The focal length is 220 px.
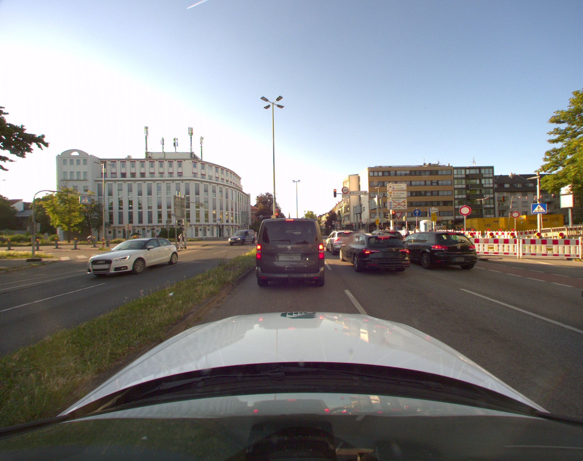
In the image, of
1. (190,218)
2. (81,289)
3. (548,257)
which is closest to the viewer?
(81,289)

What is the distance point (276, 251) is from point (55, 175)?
78.6 m

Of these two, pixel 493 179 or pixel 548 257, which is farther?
pixel 493 179

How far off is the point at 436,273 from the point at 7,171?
806 inches

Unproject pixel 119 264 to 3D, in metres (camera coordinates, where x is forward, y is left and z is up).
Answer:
(8.42, 6.81, -1.34)

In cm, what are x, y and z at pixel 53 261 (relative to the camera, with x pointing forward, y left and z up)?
(1617, 1796, -235)

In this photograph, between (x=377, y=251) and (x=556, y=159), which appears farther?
(x=556, y=159)

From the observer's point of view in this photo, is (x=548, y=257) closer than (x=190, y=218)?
Yes

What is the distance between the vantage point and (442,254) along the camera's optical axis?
8.05 metres

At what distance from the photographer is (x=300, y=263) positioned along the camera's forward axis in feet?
18.5

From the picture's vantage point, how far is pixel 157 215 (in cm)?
5698

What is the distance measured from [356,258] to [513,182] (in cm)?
8454

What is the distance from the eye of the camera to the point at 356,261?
819 centimetres

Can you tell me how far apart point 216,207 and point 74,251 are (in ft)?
121

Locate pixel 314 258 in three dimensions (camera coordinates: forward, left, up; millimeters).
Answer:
(5636, -480, -742)

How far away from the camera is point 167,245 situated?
35.5 ft

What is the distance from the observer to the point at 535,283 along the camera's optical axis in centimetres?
614

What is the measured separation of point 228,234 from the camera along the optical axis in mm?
68928

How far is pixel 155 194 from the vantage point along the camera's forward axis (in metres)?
56.8

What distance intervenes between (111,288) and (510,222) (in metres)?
48.5

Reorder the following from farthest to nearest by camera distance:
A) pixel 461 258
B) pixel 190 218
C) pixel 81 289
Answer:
pixel 190 218
pixel 461 258
pixel 81 289

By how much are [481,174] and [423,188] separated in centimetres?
1641

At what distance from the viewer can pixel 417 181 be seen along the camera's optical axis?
59.6 m
